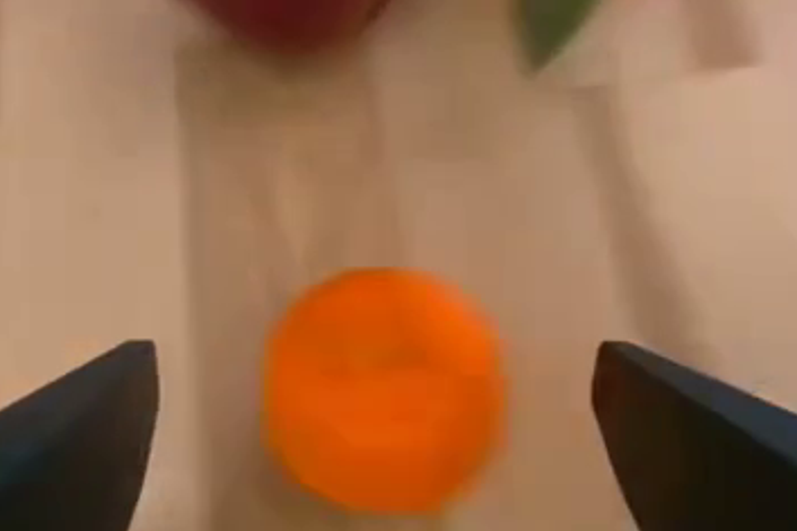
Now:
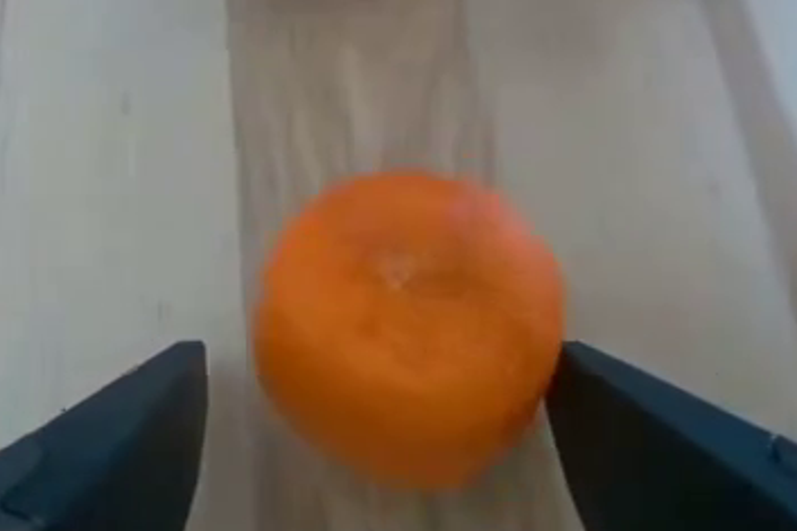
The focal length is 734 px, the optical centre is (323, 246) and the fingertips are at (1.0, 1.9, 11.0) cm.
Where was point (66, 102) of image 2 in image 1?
[48, 209]
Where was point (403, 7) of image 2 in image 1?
[326, 119]
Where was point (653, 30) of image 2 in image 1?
[534, 129]
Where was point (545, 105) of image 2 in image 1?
[446, 200]
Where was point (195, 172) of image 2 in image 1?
[156, 266]
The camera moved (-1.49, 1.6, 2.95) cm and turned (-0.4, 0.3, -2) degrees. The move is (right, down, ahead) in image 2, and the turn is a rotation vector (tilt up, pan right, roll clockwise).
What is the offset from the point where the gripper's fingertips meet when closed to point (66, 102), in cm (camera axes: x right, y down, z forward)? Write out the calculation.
Same point in image 1: (48, 209)
Lens distortion: small
Without the rotation = (48, 209) rotated by (0.4, -0.3, 2) degrees = (45, 194)
Shift in y = 194 - 102 = 92 px
Pixels from centre = 194 - 246 = -52 px
Depth = (focal length * move down - pixels from centre * move ahead) / shift = (734 * 1.6 - (-52) * 2.95) / 92 = (1174.4 - (-153.4)) / 92 = 1327.8 / 92 = 14.4 cm
Right of the camera = (x - centre x) * depth / focal length = (66 - 323) * 14.4 / 734 = -5.0 cm
Down from the camera = (y - centre y) * depth / focal length = (102 - 246) * 14.4 / 734 = -2.8 cm
From the fingertips = (right, down, depth) - fingertips = (-5.0, -2.8, 14.4) - (1.0, 1.9, 11.0) = (-6.0, -4.7, 3.4) cm
Between the fingers? no
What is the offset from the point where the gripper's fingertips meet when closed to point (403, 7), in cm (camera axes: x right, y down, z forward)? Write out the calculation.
Same point in image 1: (326, 119)
Lens distortion: small
Without the rotation = (326, 119) rotated by (0.4, -0.3, 2) degrees = (327, 114)
Shift in y = 114 - 7 = 107 px
Pixels from centre = 114 - 246 = -132 px
Depth = (focal length * move down - pixels from centre * move ahead) / shift = (734 * 1.6 - (-132) * 2.95) / 107 = (1174.4 - (-389.4)) / 107 = 1563.8 / 107 = 14.6 cm
Right of the camera = (x - centre x) * depth / focal length = (403 - 323) * 14.6 / 734 = 1.6 cm
Down from the camera = (y - centre y) * depth / focal length = (7 - 246) * 14.6 / 734 = -4.8 cm
From the fingertips = (right, down, depth) - fingertips = (1.6, -4.8, 14.6) - (1.0, 1.9, 11.0) = (0.6, -6.7, 3.6) cm
Between the fingers? no
